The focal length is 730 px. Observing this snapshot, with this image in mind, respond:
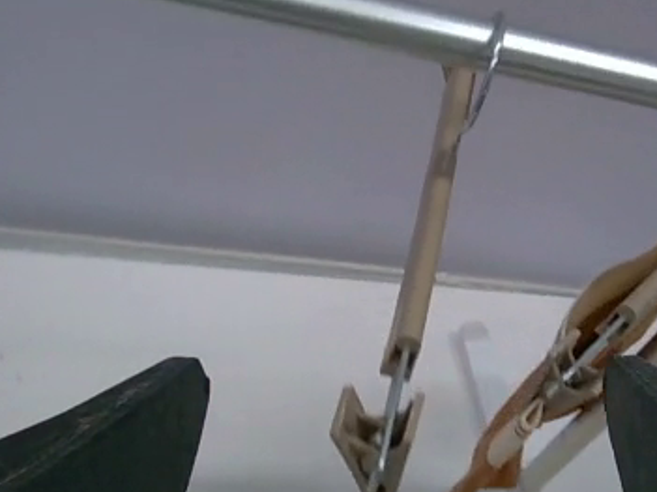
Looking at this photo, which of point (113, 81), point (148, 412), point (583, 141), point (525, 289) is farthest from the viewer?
point (525, 289)

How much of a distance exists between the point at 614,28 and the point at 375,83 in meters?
0.200

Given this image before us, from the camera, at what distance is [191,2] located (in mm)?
248

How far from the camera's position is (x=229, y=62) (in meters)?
0.613

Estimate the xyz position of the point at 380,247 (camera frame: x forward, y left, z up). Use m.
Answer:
(0.809, -0.059, -0.002)

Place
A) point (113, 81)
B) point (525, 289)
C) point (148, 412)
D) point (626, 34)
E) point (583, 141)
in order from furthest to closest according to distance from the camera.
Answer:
point (525, 289) → point (583, 141) → point (113, 81) → point (626, 34) → point (148, 412)

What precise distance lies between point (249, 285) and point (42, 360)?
20.5 cm

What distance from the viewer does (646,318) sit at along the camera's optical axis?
1.038ft

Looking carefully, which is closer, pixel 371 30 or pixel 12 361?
pixel 371 30

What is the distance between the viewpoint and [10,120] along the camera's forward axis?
0.668 m

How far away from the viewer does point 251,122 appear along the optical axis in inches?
26.23

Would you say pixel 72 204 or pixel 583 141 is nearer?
pixel 583 141

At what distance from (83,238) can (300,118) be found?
272 mm

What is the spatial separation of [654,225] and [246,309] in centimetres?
45.2

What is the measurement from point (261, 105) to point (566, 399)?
415 millimetres

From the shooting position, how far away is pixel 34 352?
0.690m

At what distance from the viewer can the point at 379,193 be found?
74.0 cm

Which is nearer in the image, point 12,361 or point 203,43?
point 203,43

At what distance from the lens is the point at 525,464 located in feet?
2.272

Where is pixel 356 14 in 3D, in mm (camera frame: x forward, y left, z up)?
(253, -10, 78)

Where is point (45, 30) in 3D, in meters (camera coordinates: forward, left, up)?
(0.595, 0.211, 0.162)

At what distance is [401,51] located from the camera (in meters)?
0.265
